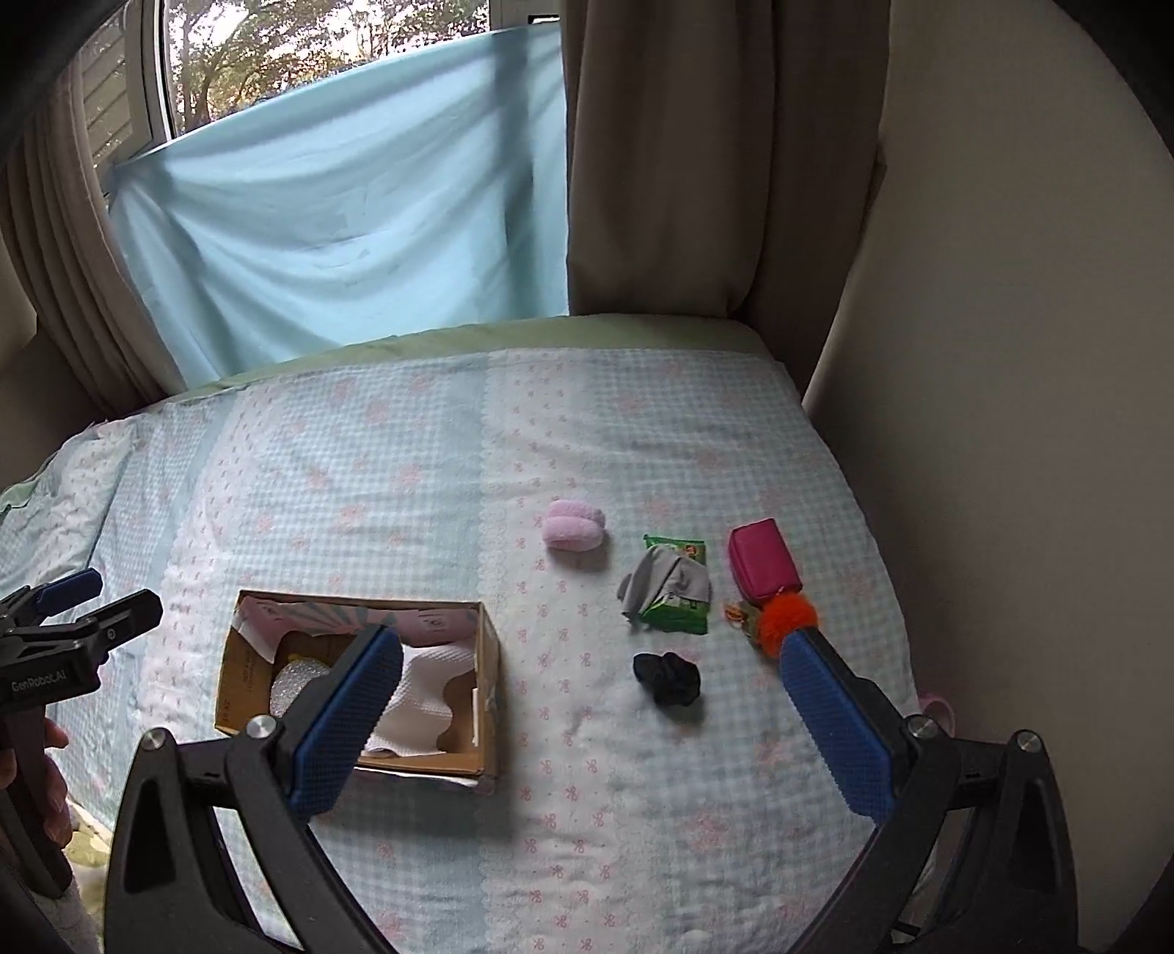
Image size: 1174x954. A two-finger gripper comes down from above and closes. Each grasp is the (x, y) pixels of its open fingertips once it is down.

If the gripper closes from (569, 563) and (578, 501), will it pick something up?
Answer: Yes

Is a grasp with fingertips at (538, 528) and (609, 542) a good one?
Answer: Yes

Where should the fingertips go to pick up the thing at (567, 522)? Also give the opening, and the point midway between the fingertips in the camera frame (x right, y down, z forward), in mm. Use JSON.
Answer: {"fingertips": [[539, 531], [610, 529]], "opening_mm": 88, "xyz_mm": [-17, 35, 553]}

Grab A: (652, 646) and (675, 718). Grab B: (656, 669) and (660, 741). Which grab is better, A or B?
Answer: A

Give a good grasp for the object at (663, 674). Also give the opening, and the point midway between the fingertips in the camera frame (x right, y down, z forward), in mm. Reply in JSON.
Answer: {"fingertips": [[658, 647], [669, 718]], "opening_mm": 81, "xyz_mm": [81, 192, 449]}

